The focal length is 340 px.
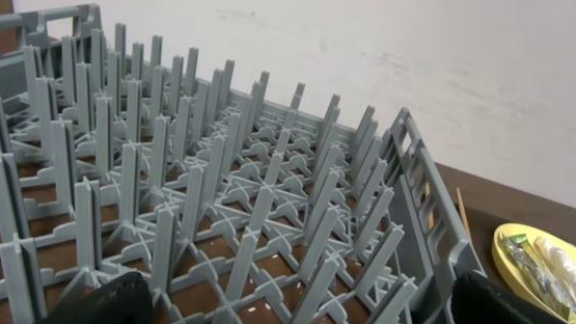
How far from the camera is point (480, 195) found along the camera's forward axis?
55.7cm

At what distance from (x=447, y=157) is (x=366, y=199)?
32.4 cm

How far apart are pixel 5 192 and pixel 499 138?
67.1 cm

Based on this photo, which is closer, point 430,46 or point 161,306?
point 161,306

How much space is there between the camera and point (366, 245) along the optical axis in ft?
1.10

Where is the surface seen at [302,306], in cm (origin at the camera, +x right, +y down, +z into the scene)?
(1.0, 10.1, 23.2)

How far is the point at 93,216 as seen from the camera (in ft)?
0.72

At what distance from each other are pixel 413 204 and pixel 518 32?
1.185 ft

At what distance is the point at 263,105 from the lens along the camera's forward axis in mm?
549

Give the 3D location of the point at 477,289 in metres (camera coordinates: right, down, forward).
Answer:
(0.047, 0.032, 0.081)

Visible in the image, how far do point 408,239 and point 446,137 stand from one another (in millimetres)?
334

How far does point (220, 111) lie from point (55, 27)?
0.26 m

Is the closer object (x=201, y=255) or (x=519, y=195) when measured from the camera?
(x=201, y=255)

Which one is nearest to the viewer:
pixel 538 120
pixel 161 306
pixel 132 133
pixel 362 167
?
pixel 161 306

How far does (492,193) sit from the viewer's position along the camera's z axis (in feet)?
1.90

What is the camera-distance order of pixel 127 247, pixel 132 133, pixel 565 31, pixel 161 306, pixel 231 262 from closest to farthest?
pixel 161 306 < pixel 127 247 < pixel 231 262 < pixel 132 133 < pixel 565 31

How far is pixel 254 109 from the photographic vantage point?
19.85 inches

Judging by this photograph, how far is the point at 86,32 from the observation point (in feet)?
1.61

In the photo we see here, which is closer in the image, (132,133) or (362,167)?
(132,133)

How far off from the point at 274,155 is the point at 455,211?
187 millimetres

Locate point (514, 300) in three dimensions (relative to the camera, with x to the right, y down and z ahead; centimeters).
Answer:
(4.9, 3.0, 7.1)

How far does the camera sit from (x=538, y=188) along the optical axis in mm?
621

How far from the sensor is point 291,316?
253 mm
